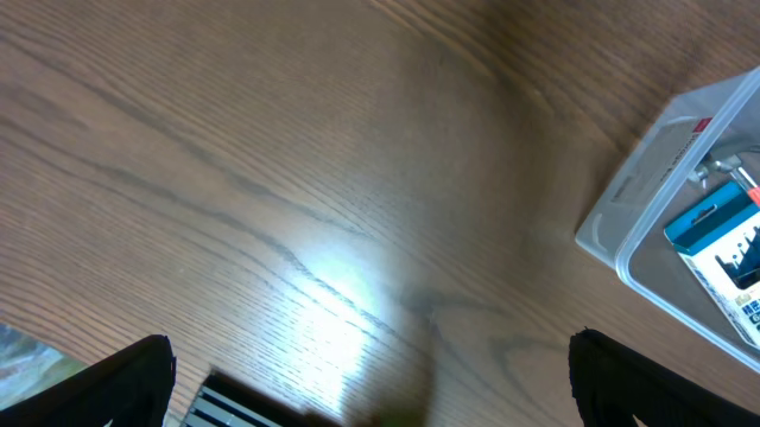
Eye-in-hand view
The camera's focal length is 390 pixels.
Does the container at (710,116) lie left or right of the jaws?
Looks like right.
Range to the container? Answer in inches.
That's 10.3 in.
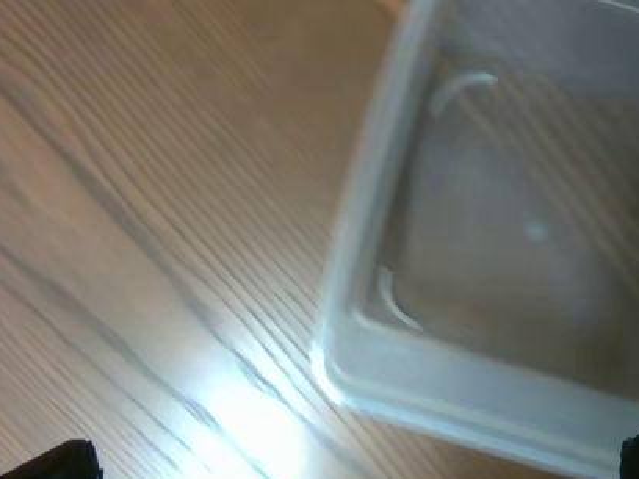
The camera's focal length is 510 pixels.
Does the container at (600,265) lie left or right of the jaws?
Looks like right.
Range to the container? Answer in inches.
That's 11.5 in.
